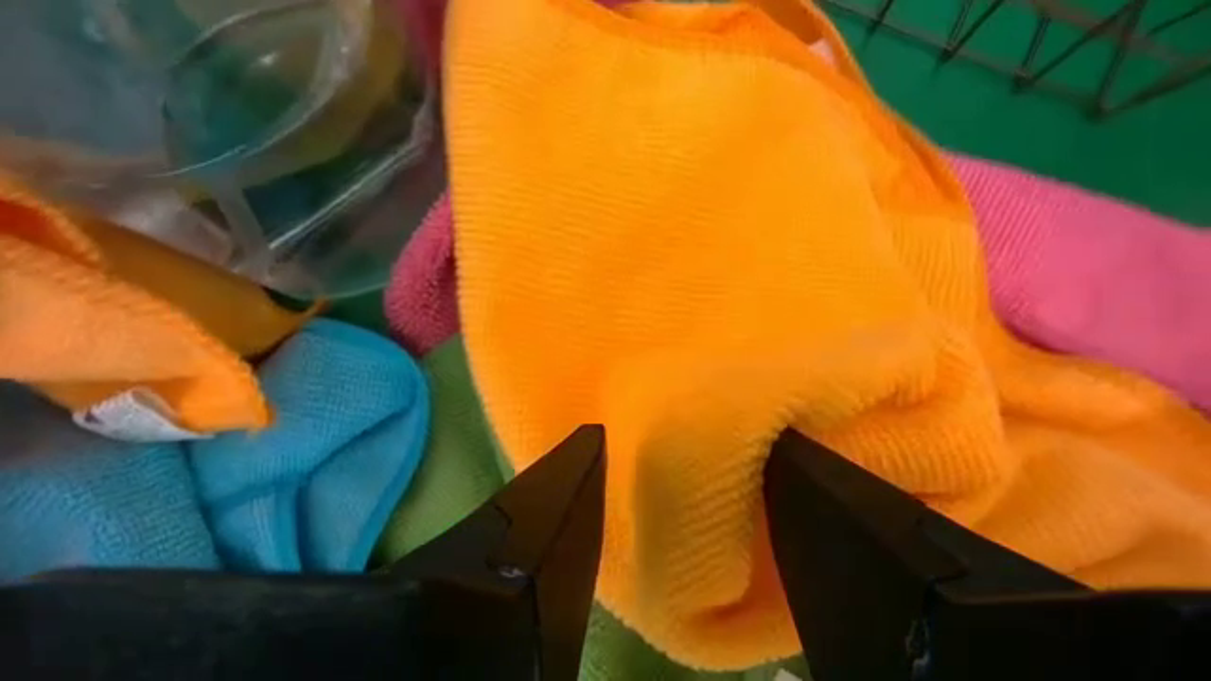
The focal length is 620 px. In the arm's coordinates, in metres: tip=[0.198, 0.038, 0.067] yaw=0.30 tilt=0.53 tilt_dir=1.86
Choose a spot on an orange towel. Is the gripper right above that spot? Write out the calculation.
Orange towel: at (701, 341)
Spot straight below the gripper: (667, 453)
Error right in the image ≈ 0.008 m
Error up in the image ≈ 0.022 m
Image right, in the arm's axes = (cos(yaw), sin(yaw)) = (cos(0.30), sin(0.30)) = (0.955, 0.296)
Image up, in the arm's axes = (-sin(yaw), cos(yaw)) = (-0.296, 0.955)
Move = error right × image right + error up × image up = 0.008 × (0.955, 0.296) + 0.022 × (-0.296, 0.955) = (0.001, 0.023) m
Goal = tip + move = (0.198, 0.038) + (0.001, 0.023) = (0.199, 0.061) m
Length of the move = √(0.001² + 0.023²) = 0.023 m
Lined up (within 0.02 m)? 0.023 ≥ 0.02, so no
